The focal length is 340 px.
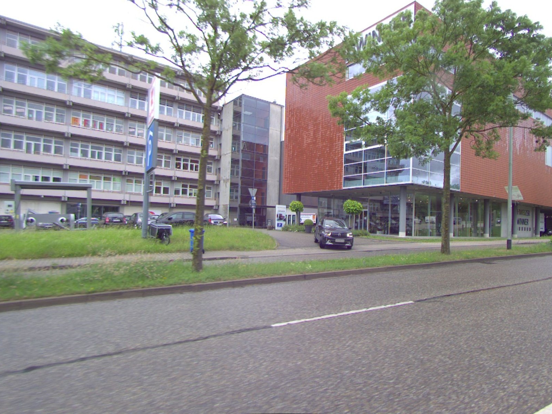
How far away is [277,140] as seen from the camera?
59700 mm

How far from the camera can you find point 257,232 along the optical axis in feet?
68.4

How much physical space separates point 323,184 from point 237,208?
79.5ft

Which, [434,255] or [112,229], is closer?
[434,255]

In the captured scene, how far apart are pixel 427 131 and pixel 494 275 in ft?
19.0

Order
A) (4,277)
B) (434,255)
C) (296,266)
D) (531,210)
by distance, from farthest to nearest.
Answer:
(531,210) > (434,255) > (296,266) > (4,277)

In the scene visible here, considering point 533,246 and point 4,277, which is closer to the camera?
point 4,277

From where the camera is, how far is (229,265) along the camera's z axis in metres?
9.40

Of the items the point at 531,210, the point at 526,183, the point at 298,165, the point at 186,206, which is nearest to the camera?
the point at 298,165

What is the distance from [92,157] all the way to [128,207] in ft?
28.1

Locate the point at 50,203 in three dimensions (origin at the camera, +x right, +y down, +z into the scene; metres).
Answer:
(-31.08, -0.47, 47.82)

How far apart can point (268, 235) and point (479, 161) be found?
23929 mm

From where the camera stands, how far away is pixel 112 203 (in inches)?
2060

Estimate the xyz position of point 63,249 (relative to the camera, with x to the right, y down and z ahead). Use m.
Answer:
(-8.34, 1.63, 13.63)

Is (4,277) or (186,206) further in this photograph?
(186,206)

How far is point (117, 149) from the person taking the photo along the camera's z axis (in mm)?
57611

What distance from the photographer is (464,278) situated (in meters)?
8.37

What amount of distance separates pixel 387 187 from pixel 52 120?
45602 mm

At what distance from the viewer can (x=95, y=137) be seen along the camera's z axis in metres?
50.8

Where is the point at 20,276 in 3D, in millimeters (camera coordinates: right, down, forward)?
(-5021, 1307, 6844)

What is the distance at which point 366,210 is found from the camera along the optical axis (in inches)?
1320

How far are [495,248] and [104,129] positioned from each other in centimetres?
5266

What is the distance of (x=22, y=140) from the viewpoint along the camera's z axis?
4625 centimetres
